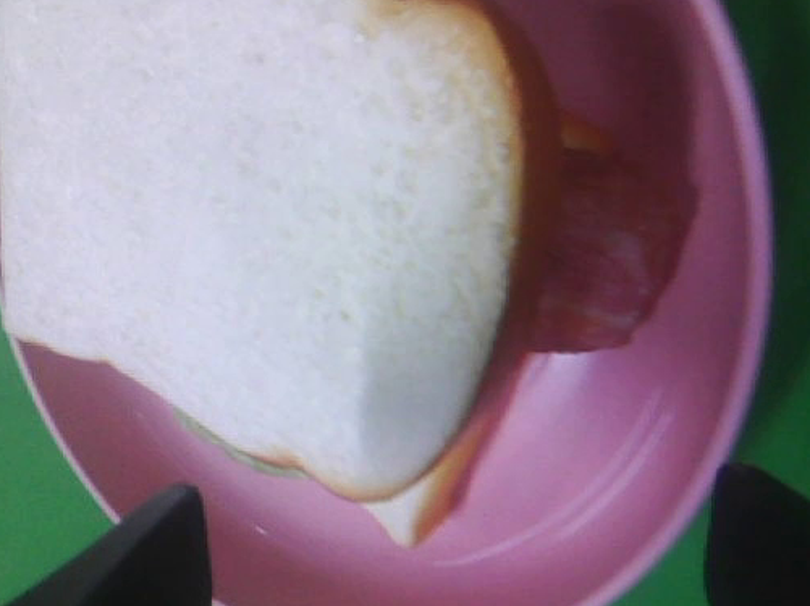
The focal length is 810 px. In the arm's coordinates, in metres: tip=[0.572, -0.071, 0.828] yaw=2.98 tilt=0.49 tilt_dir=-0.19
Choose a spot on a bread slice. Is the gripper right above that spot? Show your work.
Bread slice: at (277, 176)
Spot straight below the gripper: (597, 359)
Gap right in the image ≈ -0.051 m
Gap up in the image ≈ 0.044 m
Image right, in the arm's axes = (cos(yaw), sin(yaw)) = (cos(2.98), sin(2.98)) = (-0.987, 0.161)
Image up, in the arm's axes = (-sin(yaw), cos(yaw)) = (-0.161, -0.987)
Move = gap right × image right + gap up × image up = -0.051 × (-0.987, 0.161) + 0.044 × (-0.161, -0.987) = (0.043, -0.052) m
New position = tip + move = (0.572, -0.071) + (0.043, -0.052) = (0.615, -0.123) m
Length of the move = √(0.043² + (-0.052)²) = 0.067 m
Lined up (within 0.02 m)? 0.067 ≥ 0.02, so no
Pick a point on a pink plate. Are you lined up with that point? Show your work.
Pink plate: at (594, 475)
Spot straight below the gripper: (597, 359)
Gap right in the image ≈ 0.004 m
Gap up in the image ≈ -0.025 m
Image right, in the arm's axes = (cos(yaw), sin(yaw)) = (cos(2.98), sin(2.98)) = (-0.987, 0.161)
Image up, in the arm's axes = (-sin(yaw), cos(yaw)) = (-0.161, -0.987)
Move = gap right × image right + gap up × image up = 0.004 × (-0.987, 0.161) + (-0.025) × (-0.161, -0.987) = (0.000, 0.025) m
New position = tip + move = (0.572, -0.071) + (0.000, 0.025) = (0.572, -0.046) m
Length of the move = √(0.000² + 0.025²) = 0.025 m
Lined up (within 0.02 m)? 0.025 ≥ 0.02, so no
